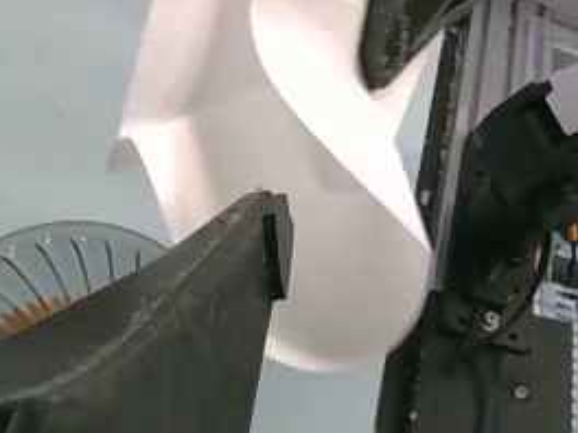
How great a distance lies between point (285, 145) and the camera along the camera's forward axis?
0.531ft

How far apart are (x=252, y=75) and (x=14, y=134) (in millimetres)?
522

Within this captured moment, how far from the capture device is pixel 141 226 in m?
0.63

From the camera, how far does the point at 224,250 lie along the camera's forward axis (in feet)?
0.39

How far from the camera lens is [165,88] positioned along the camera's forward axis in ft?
0.51

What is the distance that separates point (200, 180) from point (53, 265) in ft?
0.80

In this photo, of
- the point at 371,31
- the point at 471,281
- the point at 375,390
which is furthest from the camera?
the point at 471,281

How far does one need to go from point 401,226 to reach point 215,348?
0.06m

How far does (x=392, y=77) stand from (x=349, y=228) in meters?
0.06

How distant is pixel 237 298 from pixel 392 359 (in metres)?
0.50

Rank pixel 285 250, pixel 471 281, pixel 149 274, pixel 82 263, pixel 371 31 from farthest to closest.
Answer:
pixel 471 281, pixel 82 263, pixel 371 31, pixel 285 250, pixel 149 274

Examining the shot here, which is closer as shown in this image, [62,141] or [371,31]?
[371,31]

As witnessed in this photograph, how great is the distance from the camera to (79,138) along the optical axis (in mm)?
655

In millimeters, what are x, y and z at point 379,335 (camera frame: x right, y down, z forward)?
(18, 23, 167)

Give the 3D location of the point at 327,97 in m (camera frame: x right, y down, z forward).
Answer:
(0.008, -0.023, 0.169)

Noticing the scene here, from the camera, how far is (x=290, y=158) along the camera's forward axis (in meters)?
0.16

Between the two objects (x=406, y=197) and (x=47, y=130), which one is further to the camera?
(x=47, y=130)

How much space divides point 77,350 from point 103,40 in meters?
0.66

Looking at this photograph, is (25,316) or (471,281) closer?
(25,316)

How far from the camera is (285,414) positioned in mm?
574

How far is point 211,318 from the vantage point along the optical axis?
11.5 cm

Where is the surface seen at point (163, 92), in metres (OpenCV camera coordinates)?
(-0.022, -0.022, 0.155)

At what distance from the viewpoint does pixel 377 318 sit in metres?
0.17
